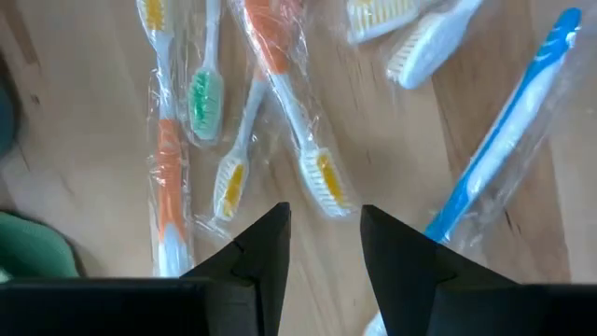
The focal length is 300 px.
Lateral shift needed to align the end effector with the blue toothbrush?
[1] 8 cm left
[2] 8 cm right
2

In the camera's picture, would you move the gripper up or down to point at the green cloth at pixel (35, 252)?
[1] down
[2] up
1

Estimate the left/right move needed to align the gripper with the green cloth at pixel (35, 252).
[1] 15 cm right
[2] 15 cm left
2

